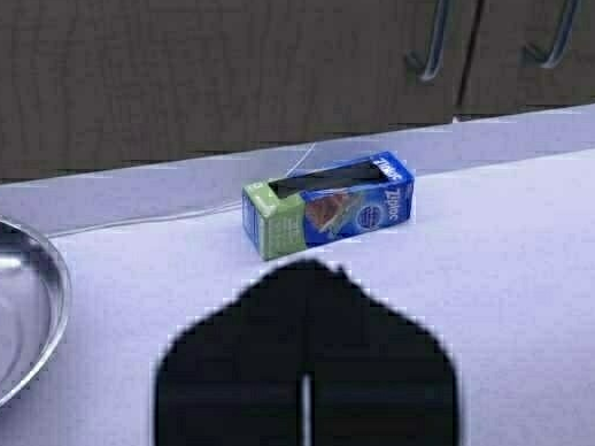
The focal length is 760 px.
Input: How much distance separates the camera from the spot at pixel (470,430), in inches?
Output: Approximately 24.9 inches
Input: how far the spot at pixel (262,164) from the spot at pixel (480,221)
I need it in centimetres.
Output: Approximately 24.9 centimetres
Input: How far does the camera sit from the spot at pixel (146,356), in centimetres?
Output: Approximately 68.6 centimetres
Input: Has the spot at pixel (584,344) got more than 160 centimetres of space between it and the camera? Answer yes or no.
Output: No
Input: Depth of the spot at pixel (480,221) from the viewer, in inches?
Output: Approximately 33.2 inches
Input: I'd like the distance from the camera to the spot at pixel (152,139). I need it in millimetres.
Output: Approximately 735 millimetres
